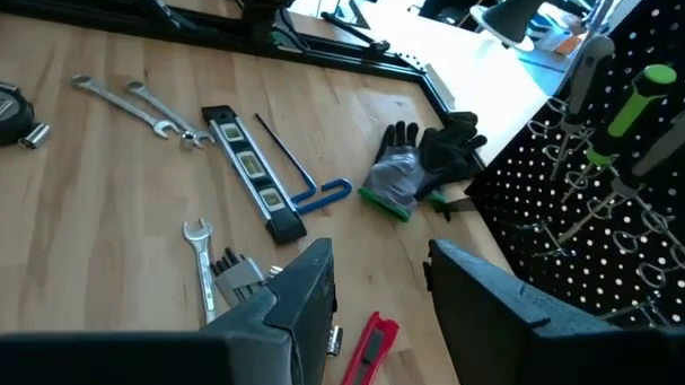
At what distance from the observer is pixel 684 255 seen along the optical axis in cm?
33.4

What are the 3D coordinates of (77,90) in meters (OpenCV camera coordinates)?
(-0.326, -0.125, 0.452)

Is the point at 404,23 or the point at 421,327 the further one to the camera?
the point at 404,23

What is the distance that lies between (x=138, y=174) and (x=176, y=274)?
0.432 feet

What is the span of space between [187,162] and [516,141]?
1.428 feet

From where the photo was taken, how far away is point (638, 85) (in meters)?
0.293

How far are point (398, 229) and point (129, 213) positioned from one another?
330 millimetres

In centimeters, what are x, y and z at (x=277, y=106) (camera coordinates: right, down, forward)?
(-10.2, -13.5, 57.6)

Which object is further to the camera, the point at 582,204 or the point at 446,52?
the point at 446,52

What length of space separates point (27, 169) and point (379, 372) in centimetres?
41.2

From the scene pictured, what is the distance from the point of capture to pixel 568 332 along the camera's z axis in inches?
2.13

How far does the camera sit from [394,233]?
19.90 inches

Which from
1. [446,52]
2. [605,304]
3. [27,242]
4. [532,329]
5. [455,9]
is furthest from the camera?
[455,9]

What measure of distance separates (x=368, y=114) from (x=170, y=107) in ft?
1.064

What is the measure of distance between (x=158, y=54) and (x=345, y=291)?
0.443 m

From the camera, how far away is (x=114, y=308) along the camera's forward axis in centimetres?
32.4

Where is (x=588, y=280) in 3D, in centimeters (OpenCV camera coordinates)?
(29.1, 10.4, 42.3)

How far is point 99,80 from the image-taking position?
1.559ft

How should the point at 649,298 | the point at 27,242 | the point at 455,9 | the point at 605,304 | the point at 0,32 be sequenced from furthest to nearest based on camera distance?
the point at 455,9
the point at 0,32
the point at 605,304
the point at 649,298
the point at 27,242

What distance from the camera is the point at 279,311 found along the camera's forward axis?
0.212ft

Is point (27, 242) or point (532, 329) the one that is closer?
point (532, 329)

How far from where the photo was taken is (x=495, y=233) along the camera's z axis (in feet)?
1.795

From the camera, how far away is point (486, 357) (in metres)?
0.071
